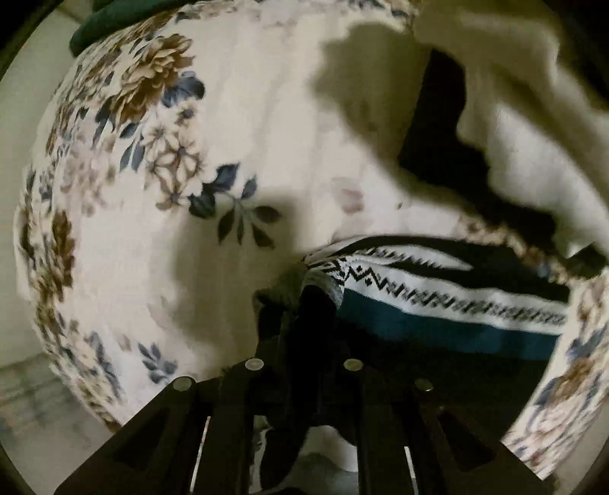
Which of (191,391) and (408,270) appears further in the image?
(408,270)

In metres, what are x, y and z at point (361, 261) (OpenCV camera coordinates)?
(0.026, 0.001, 0.105)

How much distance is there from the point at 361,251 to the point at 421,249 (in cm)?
3.2

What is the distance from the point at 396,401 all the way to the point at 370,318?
0.169 ft

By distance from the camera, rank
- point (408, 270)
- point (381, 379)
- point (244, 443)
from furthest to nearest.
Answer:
point (408, 270)
point (381, 379)
point (244, 443)

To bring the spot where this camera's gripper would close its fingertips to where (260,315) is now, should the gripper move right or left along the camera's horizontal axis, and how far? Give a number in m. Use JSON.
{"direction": "left", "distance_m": 0.028}

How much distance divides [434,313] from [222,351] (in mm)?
135

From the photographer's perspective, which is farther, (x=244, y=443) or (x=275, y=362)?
(x=275, y=362)

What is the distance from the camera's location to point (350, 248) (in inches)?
4.98

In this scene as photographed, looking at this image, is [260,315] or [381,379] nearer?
[381,379]

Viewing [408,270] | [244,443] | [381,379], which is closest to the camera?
[244,443]

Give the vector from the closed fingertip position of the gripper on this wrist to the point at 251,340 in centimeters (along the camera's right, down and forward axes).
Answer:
(-3.6, 1.7, 1.5)

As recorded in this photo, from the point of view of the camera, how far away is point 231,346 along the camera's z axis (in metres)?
0.145

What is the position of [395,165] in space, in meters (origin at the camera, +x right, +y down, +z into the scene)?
(0.056, -0.057, 0.126)

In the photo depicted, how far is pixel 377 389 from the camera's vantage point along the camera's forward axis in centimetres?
6.2

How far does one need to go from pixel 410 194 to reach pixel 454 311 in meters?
0.073

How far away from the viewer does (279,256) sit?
0.452 ft

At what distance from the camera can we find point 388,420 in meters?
0.050

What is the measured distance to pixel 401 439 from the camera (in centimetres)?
4.2

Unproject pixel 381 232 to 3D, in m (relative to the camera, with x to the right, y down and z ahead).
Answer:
(0.045, -0.016, 0.131)

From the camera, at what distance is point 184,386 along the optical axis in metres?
0.062

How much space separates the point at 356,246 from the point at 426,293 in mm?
46

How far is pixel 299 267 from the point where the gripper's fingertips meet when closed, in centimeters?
3.3

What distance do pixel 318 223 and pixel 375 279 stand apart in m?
0.048

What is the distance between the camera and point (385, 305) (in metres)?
0.108

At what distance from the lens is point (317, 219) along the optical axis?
134 millimetres
